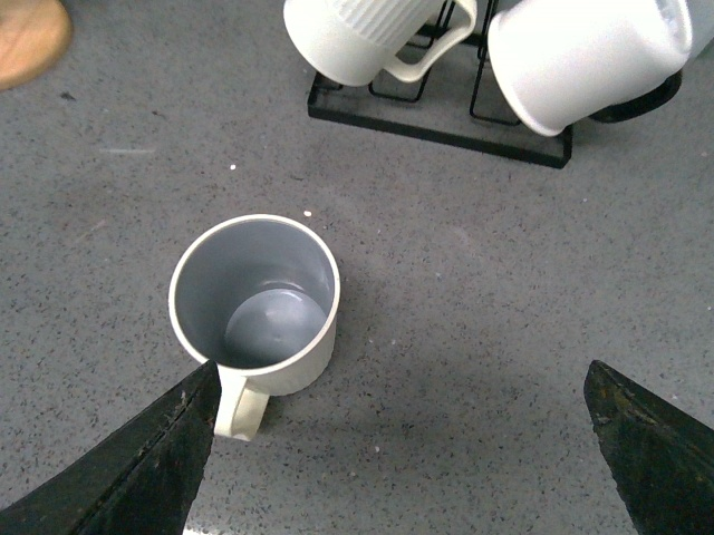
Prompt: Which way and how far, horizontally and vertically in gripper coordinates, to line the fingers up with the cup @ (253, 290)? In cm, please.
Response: left 8.0, down 9.3

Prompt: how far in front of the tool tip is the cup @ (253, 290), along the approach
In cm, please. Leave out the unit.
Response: 18.2

